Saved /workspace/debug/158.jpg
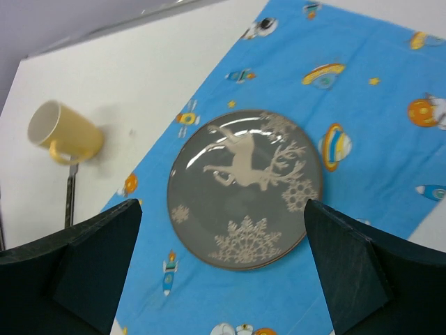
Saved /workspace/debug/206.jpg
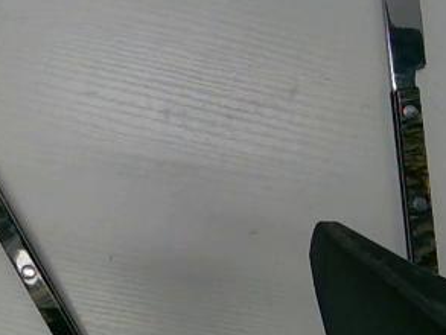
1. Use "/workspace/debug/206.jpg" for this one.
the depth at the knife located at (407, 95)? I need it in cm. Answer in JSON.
{"estimate_cm": 30.5}
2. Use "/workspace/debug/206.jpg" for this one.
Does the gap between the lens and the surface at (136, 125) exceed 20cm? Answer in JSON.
{"estimate": true}
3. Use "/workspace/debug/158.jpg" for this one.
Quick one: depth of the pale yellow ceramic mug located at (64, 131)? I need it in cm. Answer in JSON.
{"estimate_cm": 43.8}
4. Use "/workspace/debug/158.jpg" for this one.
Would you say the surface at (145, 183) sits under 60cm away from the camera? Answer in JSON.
{"estimate": true}
